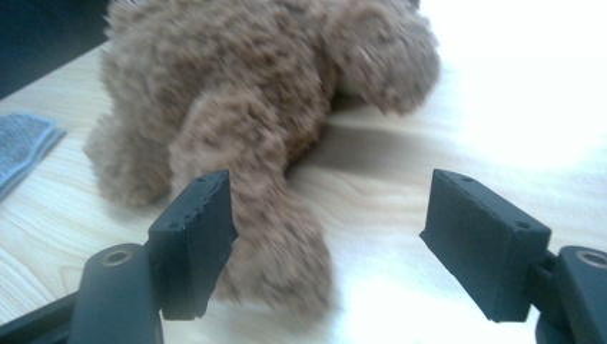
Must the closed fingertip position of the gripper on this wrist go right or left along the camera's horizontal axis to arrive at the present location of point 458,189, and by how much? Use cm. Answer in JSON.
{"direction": "right", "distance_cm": 3.3}

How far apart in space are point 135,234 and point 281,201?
0.431 feet

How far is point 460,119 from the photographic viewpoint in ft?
0.800

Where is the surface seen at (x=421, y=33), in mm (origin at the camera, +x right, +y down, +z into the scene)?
(68, -79, 178)

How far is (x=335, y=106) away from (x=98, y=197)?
0.223 m

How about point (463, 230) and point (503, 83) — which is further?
point (503, 83)

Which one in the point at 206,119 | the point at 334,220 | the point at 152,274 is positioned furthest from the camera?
the point at 334,220

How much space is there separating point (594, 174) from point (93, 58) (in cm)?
70.5

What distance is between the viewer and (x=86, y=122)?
0.375m

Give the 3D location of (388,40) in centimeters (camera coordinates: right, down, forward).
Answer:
(4.8, -7.3, 17.3)

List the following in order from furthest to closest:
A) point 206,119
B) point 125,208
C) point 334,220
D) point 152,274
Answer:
point 125,208 > point 334,220 > point 206,119 > point 152,274

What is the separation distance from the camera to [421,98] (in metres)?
0.189

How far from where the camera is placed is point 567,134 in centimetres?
21.2

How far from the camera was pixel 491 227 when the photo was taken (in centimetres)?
7.1

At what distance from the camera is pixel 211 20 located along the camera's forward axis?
6.67 inches

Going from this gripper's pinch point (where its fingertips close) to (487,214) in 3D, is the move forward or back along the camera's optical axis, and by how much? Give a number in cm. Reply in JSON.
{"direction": "back", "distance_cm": 4.0}

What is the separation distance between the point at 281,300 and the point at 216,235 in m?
0.076

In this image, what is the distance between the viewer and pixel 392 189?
0.685ft

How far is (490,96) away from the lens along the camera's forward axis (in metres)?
0.256

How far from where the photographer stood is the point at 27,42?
996 mm

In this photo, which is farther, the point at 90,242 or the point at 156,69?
the point at 90,242

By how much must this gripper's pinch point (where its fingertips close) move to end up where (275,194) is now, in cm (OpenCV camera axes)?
(-2.3, 0.5, 4.7)

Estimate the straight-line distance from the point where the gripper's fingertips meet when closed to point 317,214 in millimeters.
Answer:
97

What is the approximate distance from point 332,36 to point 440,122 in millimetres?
118

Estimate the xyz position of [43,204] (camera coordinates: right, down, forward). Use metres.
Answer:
(-0.231, 0.029, 0.275)

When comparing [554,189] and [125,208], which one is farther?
[125,208]

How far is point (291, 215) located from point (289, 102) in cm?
7.0
